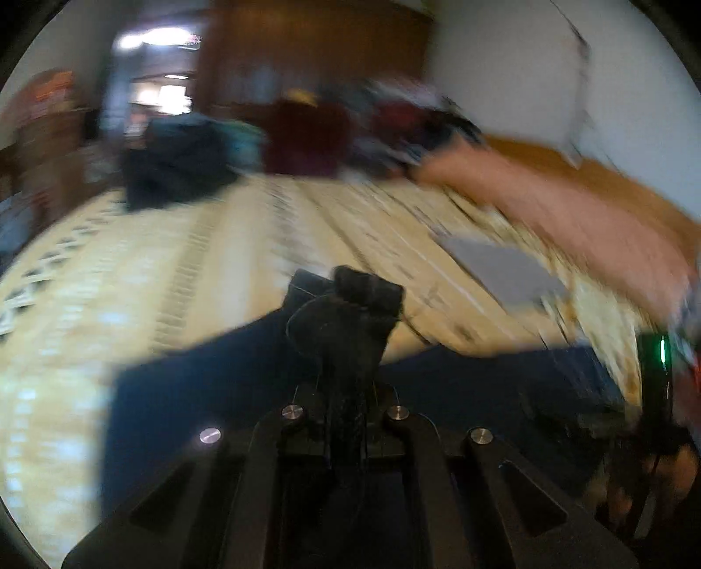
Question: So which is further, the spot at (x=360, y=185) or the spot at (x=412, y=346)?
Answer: The spot at (x=360, y=185)

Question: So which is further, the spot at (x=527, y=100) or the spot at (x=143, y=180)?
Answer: The spot at (x=527, y=100)

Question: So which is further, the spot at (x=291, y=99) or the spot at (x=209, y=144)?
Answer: The spot at (x=291, y=99)

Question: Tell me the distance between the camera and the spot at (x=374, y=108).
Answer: Around 139.1 centimeters

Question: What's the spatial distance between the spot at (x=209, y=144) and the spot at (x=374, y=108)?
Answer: Around 114.6 centimeters

